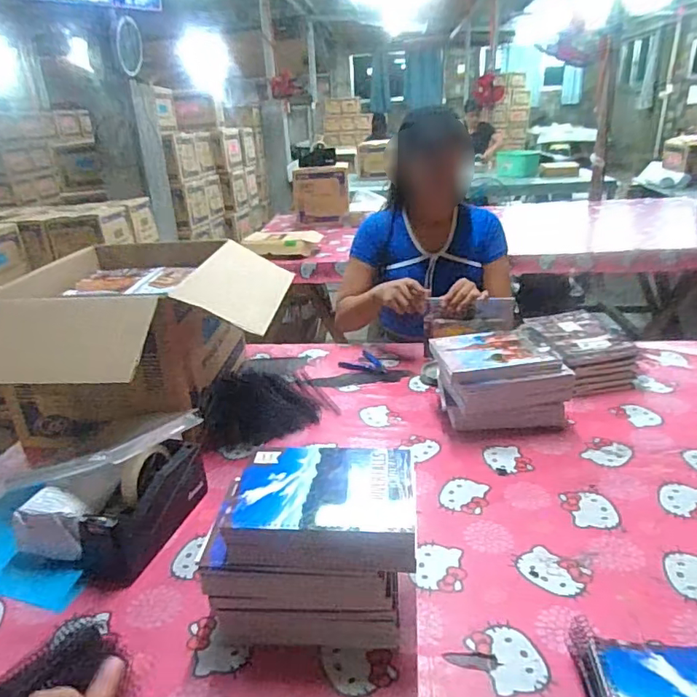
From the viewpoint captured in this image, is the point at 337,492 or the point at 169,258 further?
the point at 169,258

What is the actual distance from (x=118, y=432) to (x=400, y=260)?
0.834 metres

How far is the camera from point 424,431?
1.007 metres

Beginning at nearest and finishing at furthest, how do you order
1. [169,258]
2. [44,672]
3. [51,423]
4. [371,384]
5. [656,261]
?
[44,672] < [51,423] < [371,384] < [169,258] < [656,261]

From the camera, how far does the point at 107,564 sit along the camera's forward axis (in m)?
0.692

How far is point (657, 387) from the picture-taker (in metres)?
1.117

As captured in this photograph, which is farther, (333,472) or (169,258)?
(169,258)

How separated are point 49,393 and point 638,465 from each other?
103.8 centimetres

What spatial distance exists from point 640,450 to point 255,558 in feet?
2.279

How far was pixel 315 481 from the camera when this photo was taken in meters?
0.615

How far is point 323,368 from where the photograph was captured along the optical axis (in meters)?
1.295

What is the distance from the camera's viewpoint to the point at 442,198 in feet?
4.561

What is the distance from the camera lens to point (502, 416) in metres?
0.964

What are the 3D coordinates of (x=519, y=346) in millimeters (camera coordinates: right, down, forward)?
(322, -4, 1007)

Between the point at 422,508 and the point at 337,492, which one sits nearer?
the point at 337,492

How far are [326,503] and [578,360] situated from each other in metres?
0.742

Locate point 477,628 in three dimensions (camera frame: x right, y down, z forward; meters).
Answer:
(0.149, 0.323, 0.618)

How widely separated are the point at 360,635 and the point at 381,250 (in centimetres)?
104.3

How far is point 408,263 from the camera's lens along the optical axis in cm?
144.3

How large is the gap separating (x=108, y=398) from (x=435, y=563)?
621 mm

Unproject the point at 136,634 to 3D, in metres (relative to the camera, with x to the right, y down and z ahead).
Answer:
(-0.250, 0.337, 0.626)

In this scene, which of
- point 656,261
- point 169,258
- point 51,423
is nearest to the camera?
point 51,423

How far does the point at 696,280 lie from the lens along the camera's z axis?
2.501 meters
